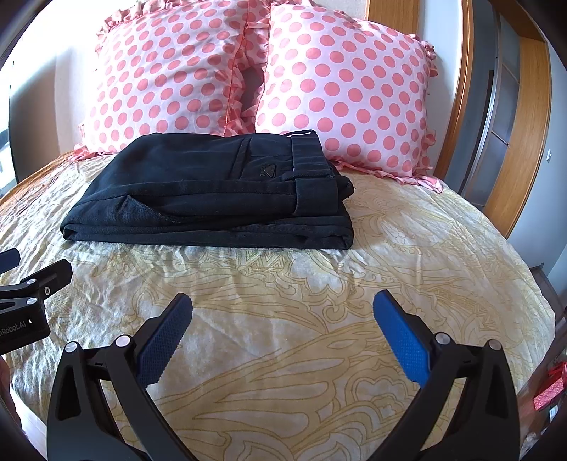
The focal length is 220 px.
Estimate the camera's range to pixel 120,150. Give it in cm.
around 37.9 cm

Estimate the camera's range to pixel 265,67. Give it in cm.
around 38.2 cm

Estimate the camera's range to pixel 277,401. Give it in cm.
around 9.2 cm

